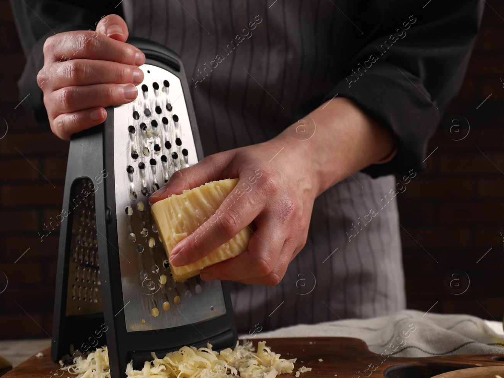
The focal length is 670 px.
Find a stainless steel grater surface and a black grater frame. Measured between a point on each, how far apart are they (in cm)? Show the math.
Stainless steel grater surface: at (139, 178), depth: about 48.4 cm
Black grater frame: at (110, 252), depth: about 45.9 cm
Difference in the image plane: about 5.4 cm
Depth difference = 48.4 - 45.9 = 2.5 cm
Straight-line distance = sqrt(difference in the image plane^2 + depth difference^2) = sqrt(5.4^2 + 2.5^2) = 6.0 cm
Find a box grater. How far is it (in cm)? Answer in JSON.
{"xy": [128, 233], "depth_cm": 46.9}
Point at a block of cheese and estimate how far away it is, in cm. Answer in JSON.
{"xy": [190, 219], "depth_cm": 45.9}
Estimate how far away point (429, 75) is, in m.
0.62
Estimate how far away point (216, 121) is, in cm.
68.9
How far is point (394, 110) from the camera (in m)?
0.57
